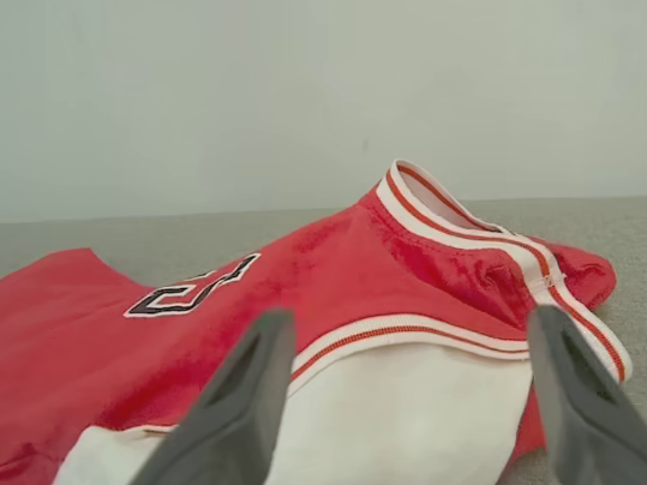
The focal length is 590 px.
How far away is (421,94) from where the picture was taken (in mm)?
589

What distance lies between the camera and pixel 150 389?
24.3 cm

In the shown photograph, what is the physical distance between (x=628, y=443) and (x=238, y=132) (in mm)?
618

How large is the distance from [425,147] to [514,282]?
398 mm

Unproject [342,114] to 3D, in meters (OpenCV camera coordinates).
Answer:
(0.022, -0.130, 0.619)

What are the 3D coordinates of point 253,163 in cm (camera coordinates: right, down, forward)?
(-7.2, -8.4, 66.8)

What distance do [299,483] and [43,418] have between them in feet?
0.381

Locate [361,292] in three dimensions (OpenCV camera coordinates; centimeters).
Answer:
(1.5, 2.0, 23.4)

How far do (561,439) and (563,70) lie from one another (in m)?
0.534

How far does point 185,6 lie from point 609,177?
449 millimetres

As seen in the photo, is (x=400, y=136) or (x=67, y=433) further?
(x=400, y=136)

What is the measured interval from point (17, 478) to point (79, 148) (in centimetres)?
53.8

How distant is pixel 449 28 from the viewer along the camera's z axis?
0.556 metres

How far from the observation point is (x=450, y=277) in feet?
0.791

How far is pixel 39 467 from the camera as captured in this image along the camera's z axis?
0.767 ft

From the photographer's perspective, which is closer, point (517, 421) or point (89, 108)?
point (517, 421)

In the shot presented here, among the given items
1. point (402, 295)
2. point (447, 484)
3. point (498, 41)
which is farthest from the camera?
point (498, 41)

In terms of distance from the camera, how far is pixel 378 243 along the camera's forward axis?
272mm

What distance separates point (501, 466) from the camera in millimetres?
186

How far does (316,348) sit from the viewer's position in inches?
8.43

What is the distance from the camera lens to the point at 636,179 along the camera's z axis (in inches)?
22.08

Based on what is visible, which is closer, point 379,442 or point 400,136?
point 379,442

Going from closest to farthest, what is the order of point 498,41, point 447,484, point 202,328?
point 447,484
point 202,328
point 498,41
